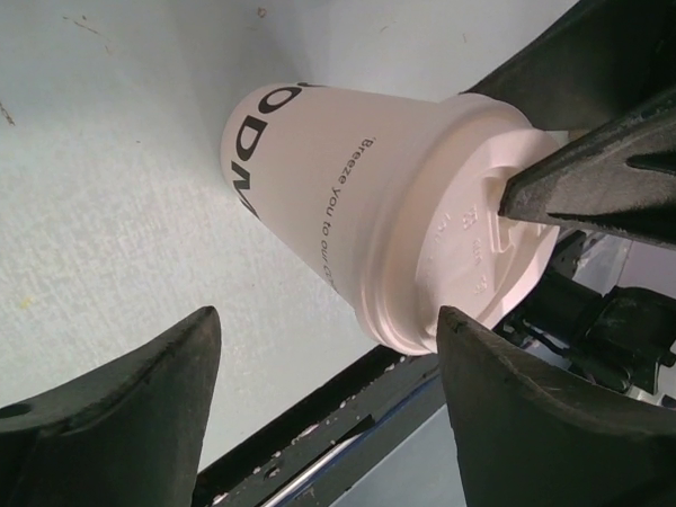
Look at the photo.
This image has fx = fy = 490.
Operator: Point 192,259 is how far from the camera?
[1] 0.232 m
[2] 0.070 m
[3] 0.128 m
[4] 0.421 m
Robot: [1] 0.232 m
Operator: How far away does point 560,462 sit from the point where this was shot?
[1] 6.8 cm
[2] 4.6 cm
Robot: [1] 6.8 cm
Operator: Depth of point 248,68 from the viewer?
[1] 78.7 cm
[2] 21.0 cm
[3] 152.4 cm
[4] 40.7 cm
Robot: [2] 21.0 cm
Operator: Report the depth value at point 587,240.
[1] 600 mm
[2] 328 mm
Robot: [1] 600 mm
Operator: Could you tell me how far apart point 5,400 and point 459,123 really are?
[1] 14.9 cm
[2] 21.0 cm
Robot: [2] 21.0 cm
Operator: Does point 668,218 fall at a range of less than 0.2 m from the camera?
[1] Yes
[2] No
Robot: [1] Yes
